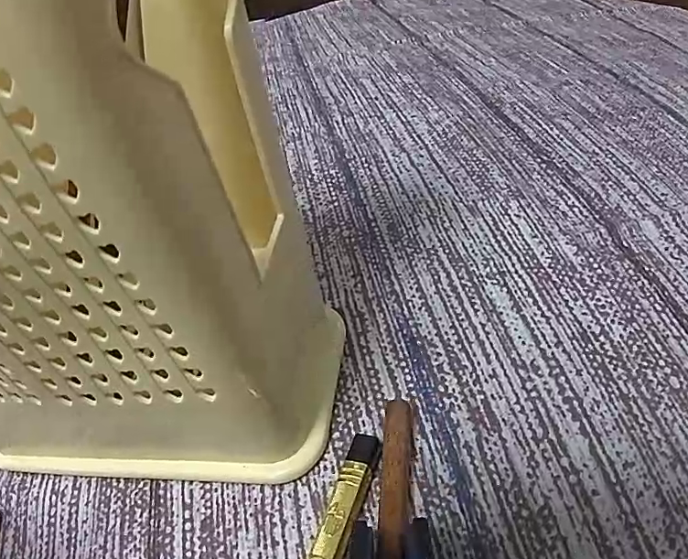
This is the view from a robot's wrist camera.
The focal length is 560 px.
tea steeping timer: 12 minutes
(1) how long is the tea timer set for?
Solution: 12 minutes
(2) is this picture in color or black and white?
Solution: color
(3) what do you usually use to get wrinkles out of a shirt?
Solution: an iron
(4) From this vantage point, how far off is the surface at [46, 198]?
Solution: 0.083 m from the camera.
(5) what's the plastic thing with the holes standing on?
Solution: it's standing on a streaky patterned cloth.
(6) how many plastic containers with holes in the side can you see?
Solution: just one
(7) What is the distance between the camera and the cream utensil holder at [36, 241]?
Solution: Maybe 0.091 m.
